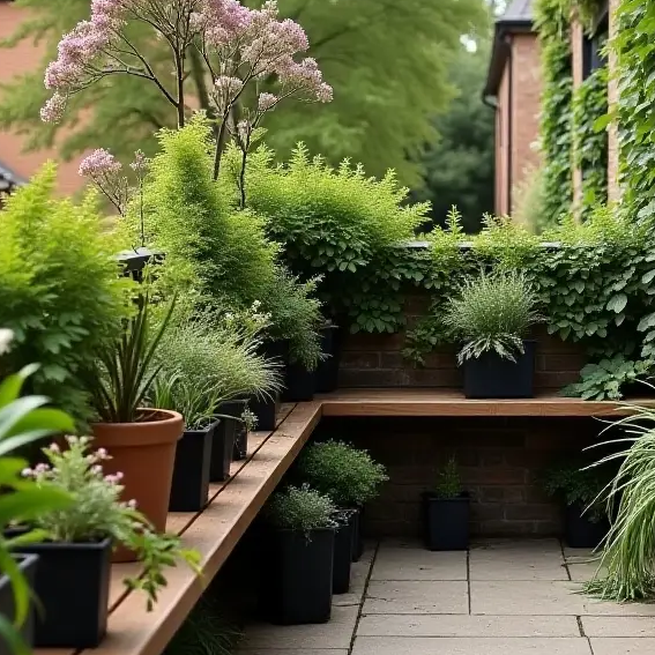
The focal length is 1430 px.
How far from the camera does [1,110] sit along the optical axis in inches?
745

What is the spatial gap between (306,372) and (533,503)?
1.29 metres

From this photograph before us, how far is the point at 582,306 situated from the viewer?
6278 mm

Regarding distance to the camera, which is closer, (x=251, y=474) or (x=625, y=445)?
(x=251, y=474)

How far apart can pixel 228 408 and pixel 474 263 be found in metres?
2.29

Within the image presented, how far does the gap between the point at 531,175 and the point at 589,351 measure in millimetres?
8424

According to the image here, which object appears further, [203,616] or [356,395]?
[356,395]

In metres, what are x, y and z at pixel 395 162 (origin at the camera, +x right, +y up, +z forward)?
(0.85, 2.07, 17.88)

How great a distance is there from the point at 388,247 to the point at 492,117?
33726 mm

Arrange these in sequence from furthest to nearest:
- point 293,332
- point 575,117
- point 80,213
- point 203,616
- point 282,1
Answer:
1. point 282,1
2. point 575,117
3. point 293,332
4. point 203,616
5. point 80,213

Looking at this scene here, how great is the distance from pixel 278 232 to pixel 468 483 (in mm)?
1445

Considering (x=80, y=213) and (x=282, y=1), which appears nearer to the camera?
(x=80, y=213)

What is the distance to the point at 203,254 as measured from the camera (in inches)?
200

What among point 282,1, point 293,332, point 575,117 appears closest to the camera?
point 293,332

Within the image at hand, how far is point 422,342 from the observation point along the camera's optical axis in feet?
21.4

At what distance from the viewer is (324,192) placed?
21.3 ft

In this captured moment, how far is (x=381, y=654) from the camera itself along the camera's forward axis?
15.4ft

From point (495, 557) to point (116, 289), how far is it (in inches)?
134

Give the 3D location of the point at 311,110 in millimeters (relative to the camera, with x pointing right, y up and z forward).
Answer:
(-202, 2675, 17545)

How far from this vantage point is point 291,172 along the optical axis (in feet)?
21.7

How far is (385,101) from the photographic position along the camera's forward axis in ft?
57.0

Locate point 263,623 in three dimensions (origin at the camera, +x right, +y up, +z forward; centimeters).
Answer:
(-22, -104, 514)

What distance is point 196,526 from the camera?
3.73m
